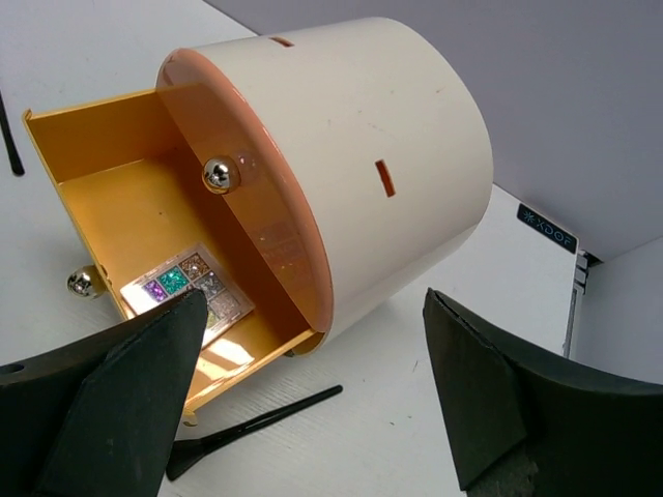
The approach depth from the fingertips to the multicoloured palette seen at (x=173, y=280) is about 10 cm.
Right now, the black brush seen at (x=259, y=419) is 28 cm from the gripper tips.
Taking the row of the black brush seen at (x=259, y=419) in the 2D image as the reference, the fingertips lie above it.
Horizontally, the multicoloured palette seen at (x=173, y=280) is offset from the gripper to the left.
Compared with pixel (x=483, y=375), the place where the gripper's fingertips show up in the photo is higher.
